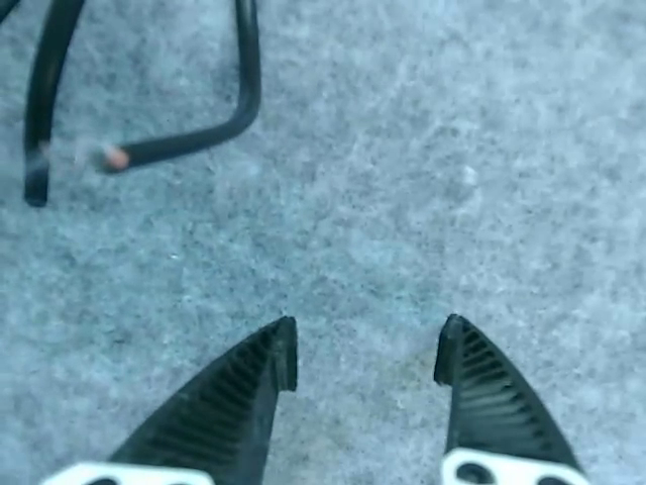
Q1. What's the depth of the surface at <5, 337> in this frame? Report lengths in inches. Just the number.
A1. 4.8

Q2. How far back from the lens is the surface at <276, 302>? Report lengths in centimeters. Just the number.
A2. 12.2

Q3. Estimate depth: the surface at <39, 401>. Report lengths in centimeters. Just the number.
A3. 12.3

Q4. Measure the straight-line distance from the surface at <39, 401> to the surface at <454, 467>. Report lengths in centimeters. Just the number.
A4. 11.1

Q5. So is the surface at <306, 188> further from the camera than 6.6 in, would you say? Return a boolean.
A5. False

